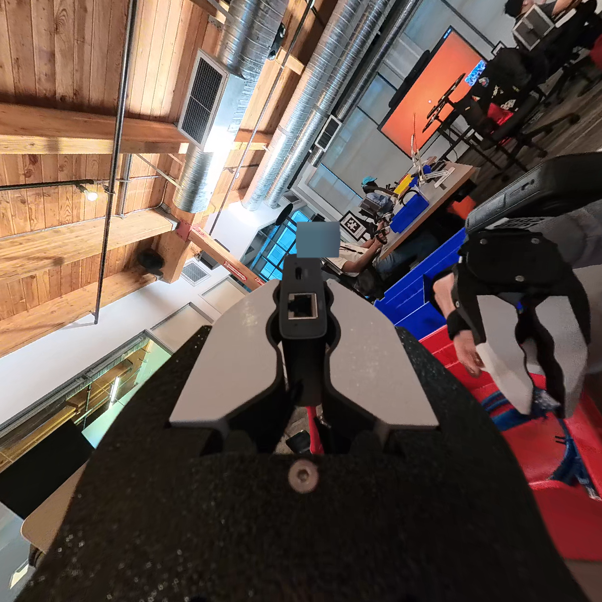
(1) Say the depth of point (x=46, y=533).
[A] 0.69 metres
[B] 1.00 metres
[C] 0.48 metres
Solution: B
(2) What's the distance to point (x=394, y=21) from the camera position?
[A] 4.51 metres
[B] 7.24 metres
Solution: A
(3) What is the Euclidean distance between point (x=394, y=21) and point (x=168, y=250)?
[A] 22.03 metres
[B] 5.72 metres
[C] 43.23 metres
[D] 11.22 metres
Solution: B
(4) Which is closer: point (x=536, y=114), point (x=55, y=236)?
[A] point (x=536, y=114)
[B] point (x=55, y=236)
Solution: B
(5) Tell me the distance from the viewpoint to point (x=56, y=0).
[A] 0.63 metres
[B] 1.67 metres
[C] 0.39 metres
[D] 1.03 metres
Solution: B
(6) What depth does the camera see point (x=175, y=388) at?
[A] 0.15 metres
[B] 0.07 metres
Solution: B
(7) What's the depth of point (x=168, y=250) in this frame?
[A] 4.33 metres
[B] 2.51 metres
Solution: A
